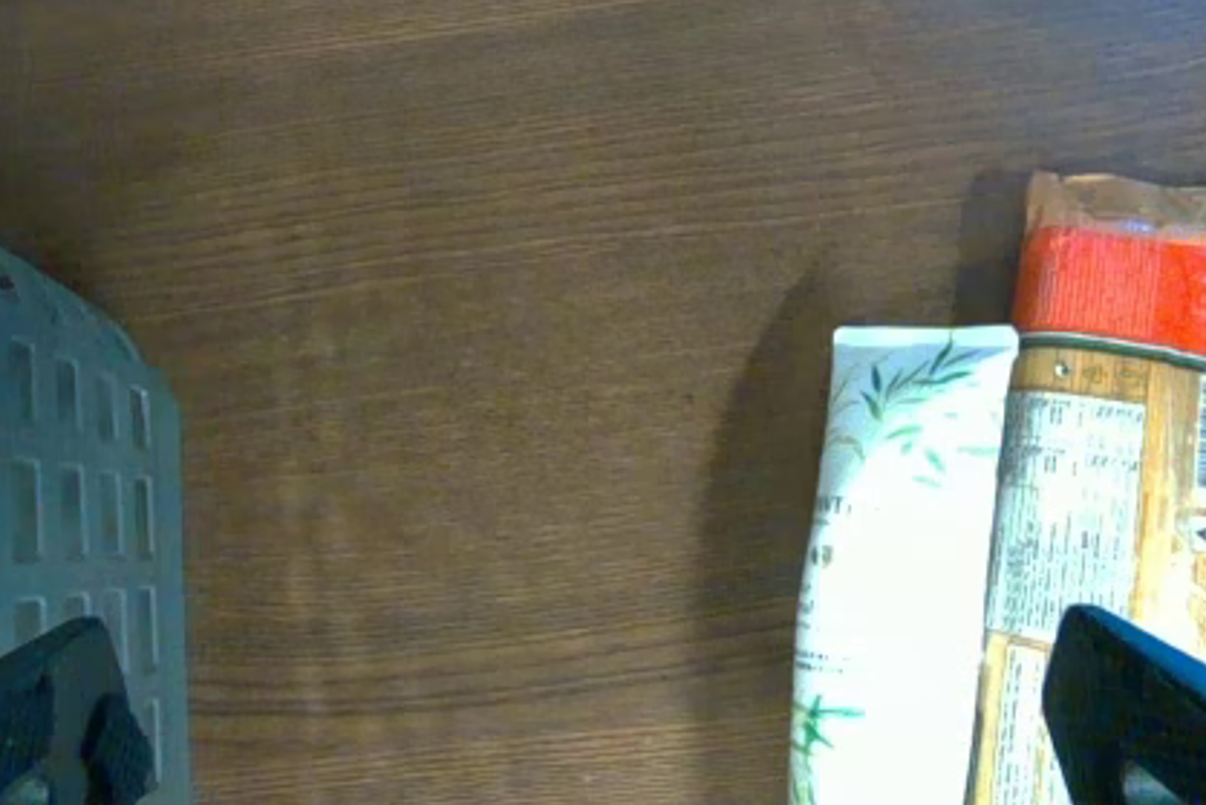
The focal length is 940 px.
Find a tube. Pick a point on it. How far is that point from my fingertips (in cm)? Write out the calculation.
Where the fingertips would meet: at (583, 666), depth ≈ 9.5 cm
Tube: at (892, 590), depth ≈ 29.6 cm
Ahead = object depth − fingertip depth = 29.6 − 9.5 = 20.1 cm
Right of the fingertips ≈ 9.6 cm
Down from the fingertips ≈ 4.7 cm
Distance = √(ahead² + right² + down²) = √(20.1² + 9.6² + 4.7²) = 22.8 cm
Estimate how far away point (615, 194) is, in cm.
38.0
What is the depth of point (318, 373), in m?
0.378
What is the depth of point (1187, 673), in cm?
7.6
